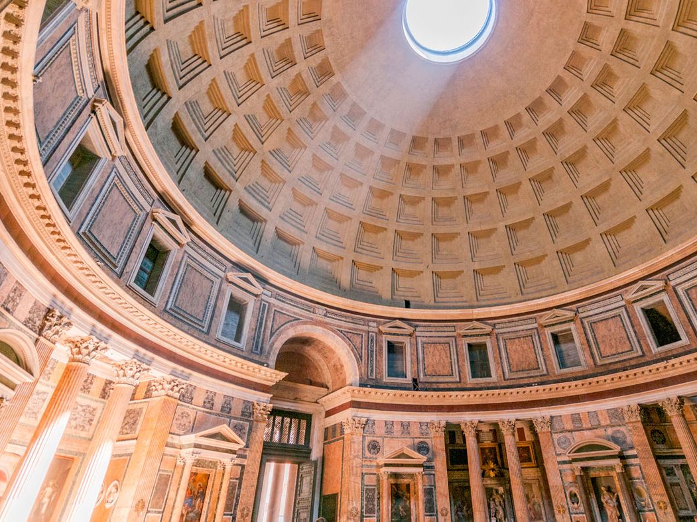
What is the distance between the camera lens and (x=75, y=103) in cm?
1095

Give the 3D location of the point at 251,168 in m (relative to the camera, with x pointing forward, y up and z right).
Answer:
(19.70, 4.36, -4.49)

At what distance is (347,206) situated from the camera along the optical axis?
23.1 meters

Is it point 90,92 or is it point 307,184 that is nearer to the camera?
point 90,92

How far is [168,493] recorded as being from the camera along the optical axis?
13213mm

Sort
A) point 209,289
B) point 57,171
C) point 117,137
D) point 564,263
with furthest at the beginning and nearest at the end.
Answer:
1. point 564,263
2. point 209,289
3. point 117,137
4. point 57,171

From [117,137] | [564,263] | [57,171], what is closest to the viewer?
[57,171]

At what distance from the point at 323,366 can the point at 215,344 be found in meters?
6.87

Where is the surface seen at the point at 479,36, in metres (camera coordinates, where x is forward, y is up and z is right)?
(21.72, 12.33, 7.24)

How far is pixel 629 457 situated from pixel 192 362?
17.2 meters

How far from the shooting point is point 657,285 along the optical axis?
16797 millimetres

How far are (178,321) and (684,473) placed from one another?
805 inches

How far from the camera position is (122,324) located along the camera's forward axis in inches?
504

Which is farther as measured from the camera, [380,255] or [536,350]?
[380,255]

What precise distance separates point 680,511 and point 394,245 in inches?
675

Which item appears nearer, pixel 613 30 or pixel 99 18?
pixel 99 18

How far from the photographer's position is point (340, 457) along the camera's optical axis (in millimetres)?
18244

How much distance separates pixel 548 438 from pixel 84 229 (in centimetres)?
1896

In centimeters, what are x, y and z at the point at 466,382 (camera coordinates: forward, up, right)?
(1991, -611, 598)

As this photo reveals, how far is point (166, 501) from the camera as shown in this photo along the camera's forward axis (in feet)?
42.9

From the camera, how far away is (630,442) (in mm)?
15397

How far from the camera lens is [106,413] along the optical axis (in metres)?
12.8

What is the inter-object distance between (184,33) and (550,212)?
18.9 metres
